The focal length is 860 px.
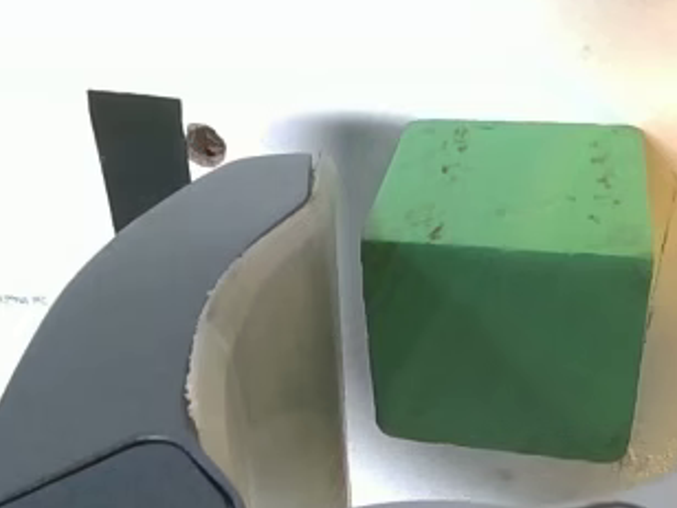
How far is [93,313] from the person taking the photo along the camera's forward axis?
0.296 feet

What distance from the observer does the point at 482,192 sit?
0.422ft

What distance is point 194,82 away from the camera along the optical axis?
0.162 meters

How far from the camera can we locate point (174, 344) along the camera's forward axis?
3.32 inches

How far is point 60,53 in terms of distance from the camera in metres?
0.166

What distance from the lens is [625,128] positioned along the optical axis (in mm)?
143

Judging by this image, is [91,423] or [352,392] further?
[352,392]

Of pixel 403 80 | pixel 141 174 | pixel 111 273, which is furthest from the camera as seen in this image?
pixel 141 174

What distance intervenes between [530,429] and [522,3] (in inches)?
2.69

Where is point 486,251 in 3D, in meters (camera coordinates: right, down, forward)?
(0.020, 0.000, 0.119)

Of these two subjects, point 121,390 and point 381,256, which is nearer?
point 121,390

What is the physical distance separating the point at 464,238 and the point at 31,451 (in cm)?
6.6

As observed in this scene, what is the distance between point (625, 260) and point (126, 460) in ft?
0.237

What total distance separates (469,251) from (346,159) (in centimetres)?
5.1

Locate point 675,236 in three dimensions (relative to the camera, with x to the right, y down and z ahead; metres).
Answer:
(0.061, -0.003, 0.156)

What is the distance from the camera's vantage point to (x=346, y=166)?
0.165m

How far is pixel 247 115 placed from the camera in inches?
6.45

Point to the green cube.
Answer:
(508, 286)
